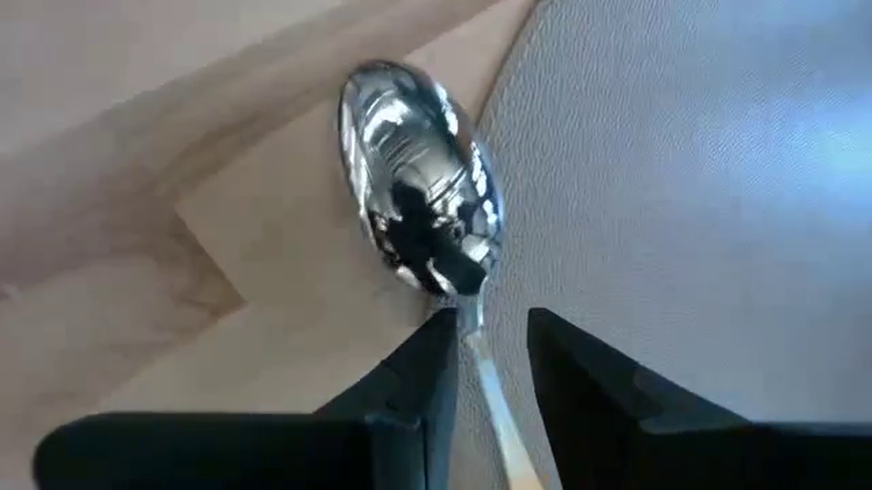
Distance, please: fingertips to the spoon. In cm, please. Reply in plain English.
Answer:
Straight-line range from the fingertips to the spoon: 3.9 centimeters.
